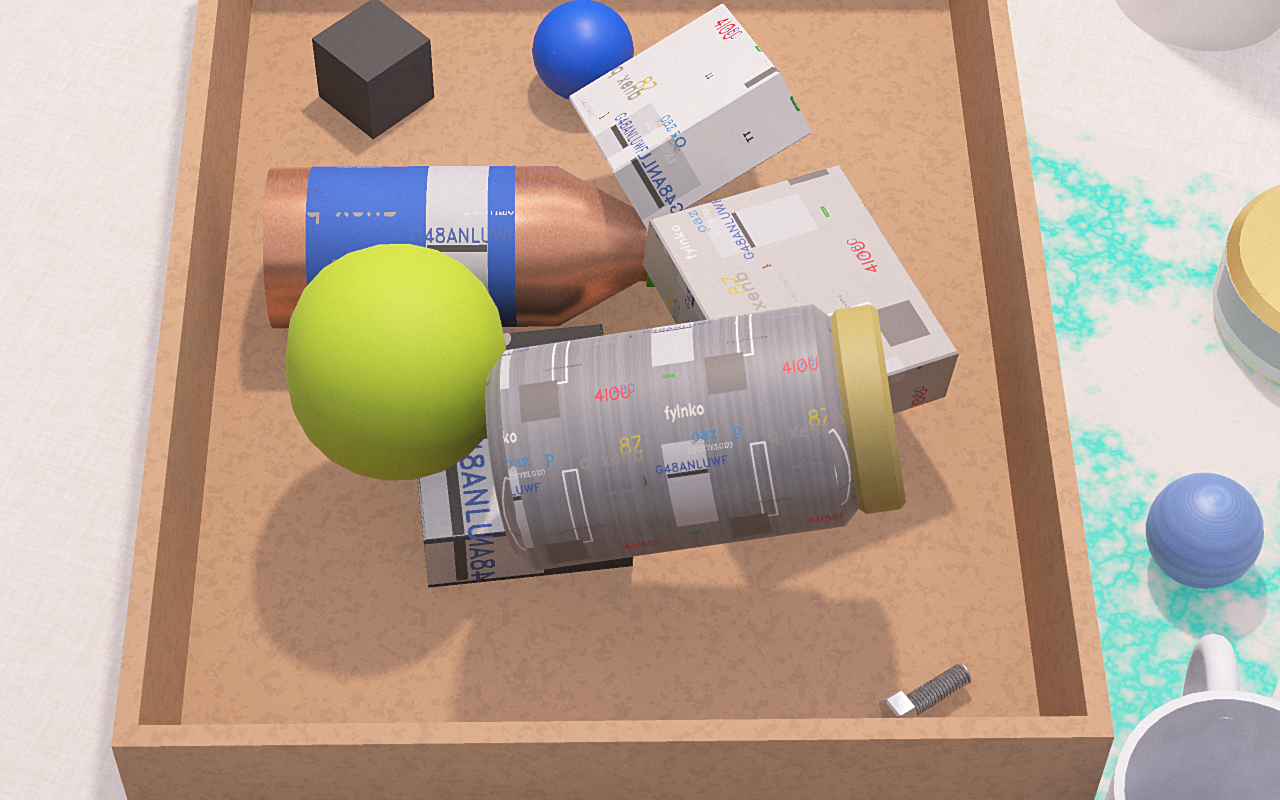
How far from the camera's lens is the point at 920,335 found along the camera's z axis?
0.89 metres

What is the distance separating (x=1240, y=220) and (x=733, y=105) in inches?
7.79

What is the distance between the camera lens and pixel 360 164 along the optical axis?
101.0 cm

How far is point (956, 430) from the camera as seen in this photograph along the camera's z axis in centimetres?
93.7

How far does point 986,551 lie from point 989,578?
0.01 metres

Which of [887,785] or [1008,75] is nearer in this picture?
[887,785]

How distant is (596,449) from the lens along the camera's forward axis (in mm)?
797

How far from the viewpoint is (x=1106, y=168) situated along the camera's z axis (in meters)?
1.02

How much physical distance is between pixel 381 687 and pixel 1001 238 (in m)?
0.28

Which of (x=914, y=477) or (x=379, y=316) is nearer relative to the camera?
(x=379, y=316)

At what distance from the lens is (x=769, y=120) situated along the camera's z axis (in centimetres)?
91.7

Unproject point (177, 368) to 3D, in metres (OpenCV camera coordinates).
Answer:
(-0.153, -0.010, 0.858)

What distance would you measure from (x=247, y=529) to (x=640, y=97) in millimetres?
212

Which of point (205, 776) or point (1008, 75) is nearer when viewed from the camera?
point (205, 776)

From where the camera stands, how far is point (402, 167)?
0.94 metres

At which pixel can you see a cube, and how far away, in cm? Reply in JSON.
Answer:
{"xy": [373, 67], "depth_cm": 99.6}

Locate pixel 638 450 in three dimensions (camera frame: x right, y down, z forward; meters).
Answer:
(0.000, 0.015, 0.796)

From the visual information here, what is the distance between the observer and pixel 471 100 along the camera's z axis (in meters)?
1.03

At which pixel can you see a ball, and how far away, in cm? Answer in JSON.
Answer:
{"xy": [579, 45], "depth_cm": 100.1}
